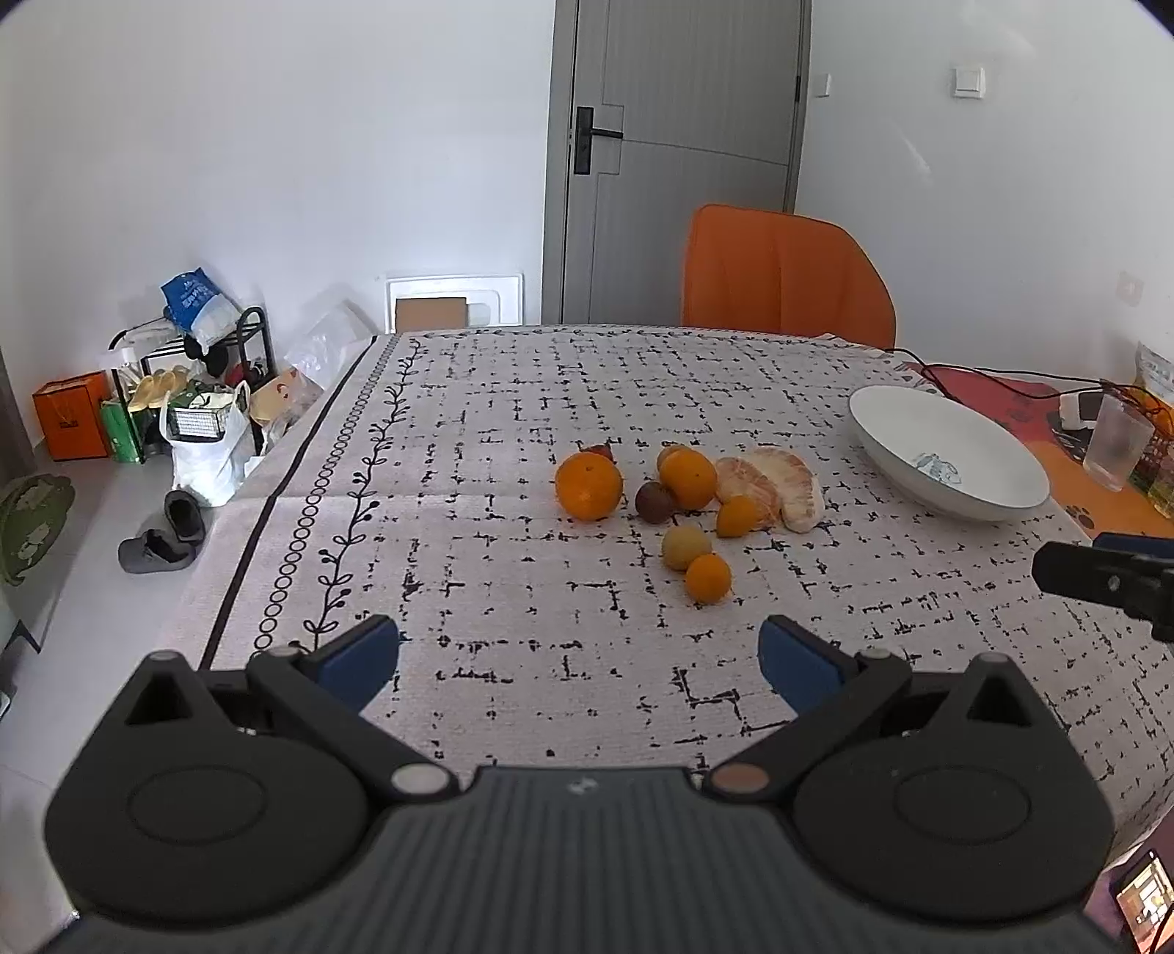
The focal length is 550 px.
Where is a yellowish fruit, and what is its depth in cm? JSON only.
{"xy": [684, 547], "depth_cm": 29.6}
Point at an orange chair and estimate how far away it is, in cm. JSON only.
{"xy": [786, 287], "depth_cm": 93.4}
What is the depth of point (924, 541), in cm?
33.5
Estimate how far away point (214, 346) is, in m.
1.516
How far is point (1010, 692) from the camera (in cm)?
6.7
